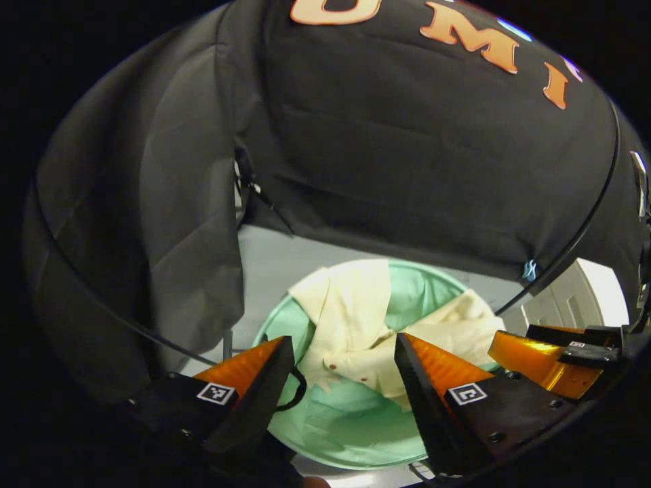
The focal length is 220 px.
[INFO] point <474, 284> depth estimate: 90.3 cm
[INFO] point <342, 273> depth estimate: 29.5 cm
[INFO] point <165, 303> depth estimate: 48.0 cm
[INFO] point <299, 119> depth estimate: 61.6 cm
